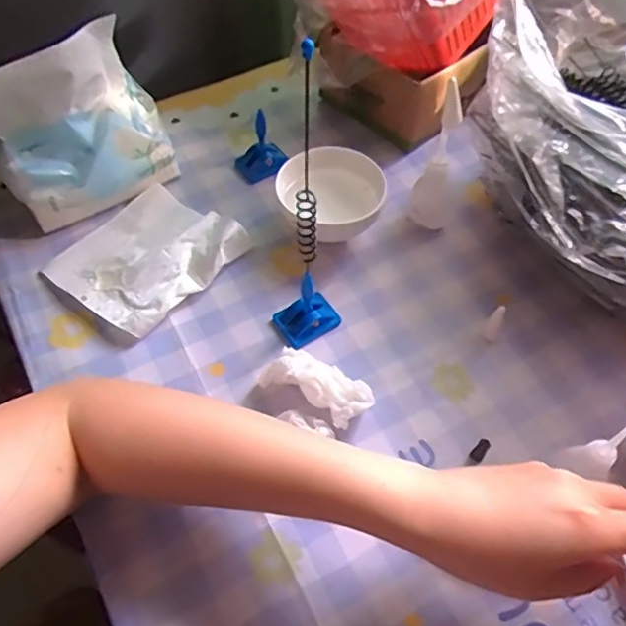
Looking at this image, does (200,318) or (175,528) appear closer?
(175,528)

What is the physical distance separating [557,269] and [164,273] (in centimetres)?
32.3

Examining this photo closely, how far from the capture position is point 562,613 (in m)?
0.327

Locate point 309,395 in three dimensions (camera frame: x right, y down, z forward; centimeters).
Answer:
(-0.3, 5.7, 39.1)

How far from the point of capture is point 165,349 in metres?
0.434

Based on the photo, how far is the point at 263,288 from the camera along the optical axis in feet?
1.522

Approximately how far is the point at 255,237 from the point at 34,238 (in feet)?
0.624

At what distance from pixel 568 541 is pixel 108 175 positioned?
432 mm

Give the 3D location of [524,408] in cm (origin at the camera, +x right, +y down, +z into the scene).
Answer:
(15.3, 6.9, 40.2)

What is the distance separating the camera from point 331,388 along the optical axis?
38.7 centimetres

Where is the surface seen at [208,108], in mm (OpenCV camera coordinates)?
(-108, -210, 595)

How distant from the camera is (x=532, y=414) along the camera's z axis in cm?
39.9

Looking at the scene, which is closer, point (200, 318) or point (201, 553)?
point (201, 553)

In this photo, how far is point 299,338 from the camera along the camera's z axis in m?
0.431

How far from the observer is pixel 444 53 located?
502 mm

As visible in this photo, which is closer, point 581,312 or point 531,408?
point 531,408

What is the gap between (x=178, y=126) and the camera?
57.8 centimetres

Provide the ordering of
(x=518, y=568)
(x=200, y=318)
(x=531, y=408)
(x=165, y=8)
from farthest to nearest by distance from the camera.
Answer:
(x=165, y=8) > (x=200, y=318) > (x=531, y=408) > (x=518, y=568)

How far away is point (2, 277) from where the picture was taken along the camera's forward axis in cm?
46.4

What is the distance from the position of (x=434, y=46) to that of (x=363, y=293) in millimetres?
224

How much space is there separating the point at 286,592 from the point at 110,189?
35.6 cm

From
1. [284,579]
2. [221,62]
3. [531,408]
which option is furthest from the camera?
[221,62]

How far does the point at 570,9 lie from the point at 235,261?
0.328 m
